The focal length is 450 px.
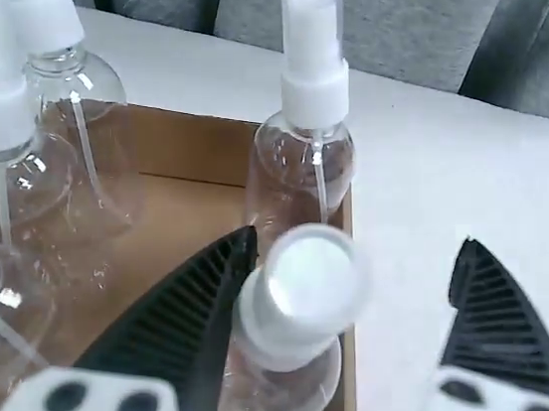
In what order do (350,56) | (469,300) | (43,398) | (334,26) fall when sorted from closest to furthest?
(43,398), (469,300), (334,26), (350,56)

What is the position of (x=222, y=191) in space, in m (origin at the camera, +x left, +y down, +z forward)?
(0.032, -0.009, 0.279)

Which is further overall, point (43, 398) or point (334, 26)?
point (334, 26)

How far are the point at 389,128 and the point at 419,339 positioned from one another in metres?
0.164

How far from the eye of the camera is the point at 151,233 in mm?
257

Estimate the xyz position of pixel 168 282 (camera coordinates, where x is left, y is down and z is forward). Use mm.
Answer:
(25, 18, 106)

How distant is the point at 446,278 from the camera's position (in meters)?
0.259

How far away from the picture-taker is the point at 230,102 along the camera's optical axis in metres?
0.337

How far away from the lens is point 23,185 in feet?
0.532

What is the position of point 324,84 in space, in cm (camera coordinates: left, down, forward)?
(-1.7, -4.0, 14.7)

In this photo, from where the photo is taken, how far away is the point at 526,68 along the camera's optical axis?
0.309m

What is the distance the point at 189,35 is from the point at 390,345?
0.295m

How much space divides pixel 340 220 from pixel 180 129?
0.340ft

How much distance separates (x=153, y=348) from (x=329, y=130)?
0.101 metres

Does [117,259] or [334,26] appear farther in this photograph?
[117,259]

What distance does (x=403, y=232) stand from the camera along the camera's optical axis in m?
0.277

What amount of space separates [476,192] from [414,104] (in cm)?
9.1

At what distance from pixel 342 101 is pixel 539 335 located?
3.79 inches

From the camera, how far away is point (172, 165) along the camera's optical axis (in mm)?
270

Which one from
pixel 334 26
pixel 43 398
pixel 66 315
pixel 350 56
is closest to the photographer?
pixel 43 398

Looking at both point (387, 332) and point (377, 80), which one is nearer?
point (387, 332)

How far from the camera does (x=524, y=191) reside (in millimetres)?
310

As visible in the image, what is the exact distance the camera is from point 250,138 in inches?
9.90
